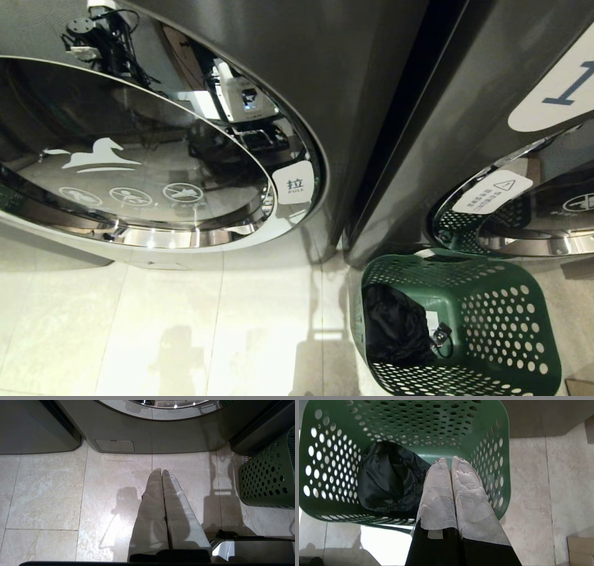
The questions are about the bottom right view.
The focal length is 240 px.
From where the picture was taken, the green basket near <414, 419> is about 55.7 cm away.
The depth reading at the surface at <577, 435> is 76.4 cm.
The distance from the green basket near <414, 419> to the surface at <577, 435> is 52.4 cm.
